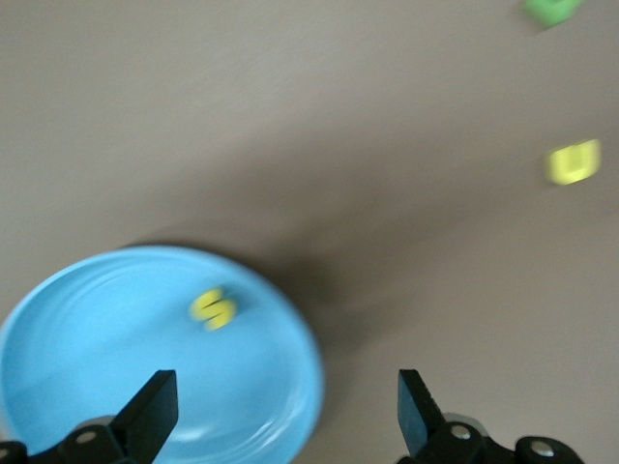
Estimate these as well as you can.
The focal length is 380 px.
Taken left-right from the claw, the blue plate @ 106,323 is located 0.12 m left.
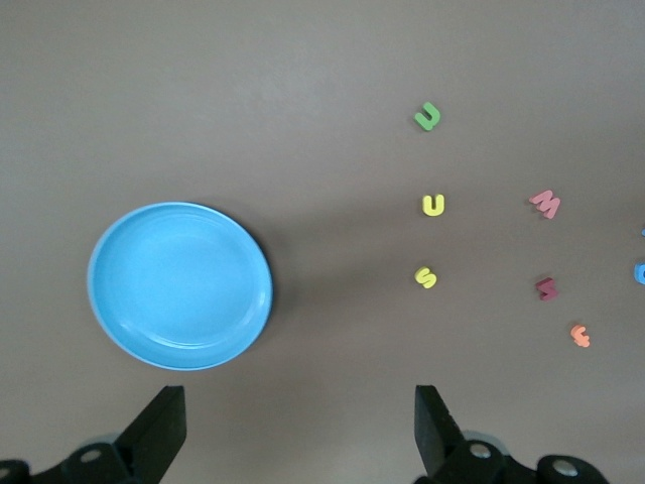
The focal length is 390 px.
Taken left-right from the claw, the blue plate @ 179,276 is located 0.16 m left.
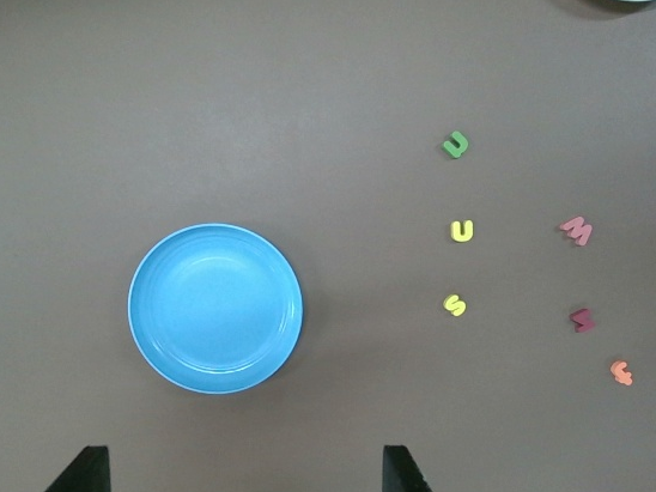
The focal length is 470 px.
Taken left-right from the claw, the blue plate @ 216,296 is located 0.06 m left.
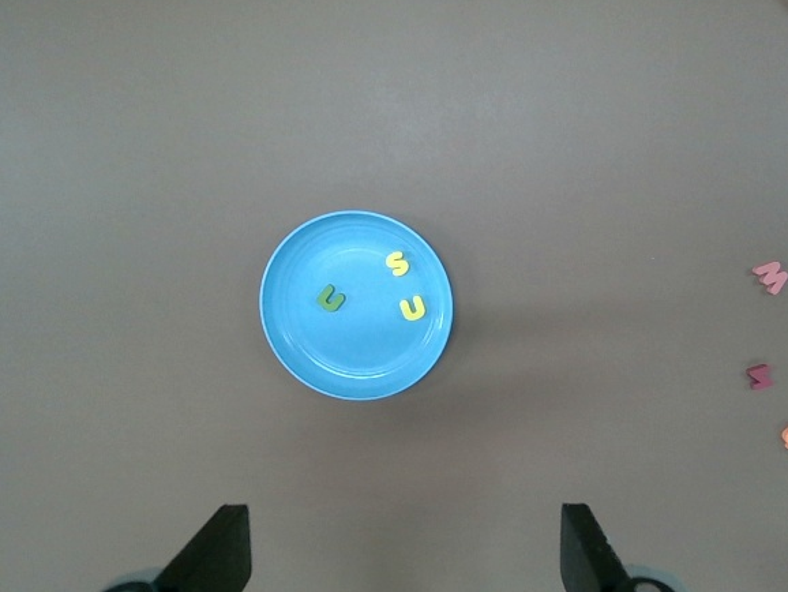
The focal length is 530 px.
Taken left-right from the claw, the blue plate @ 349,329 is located 0.09 m left.
